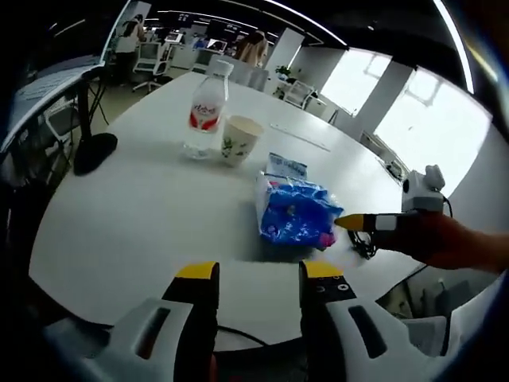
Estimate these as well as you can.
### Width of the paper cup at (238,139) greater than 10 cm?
no

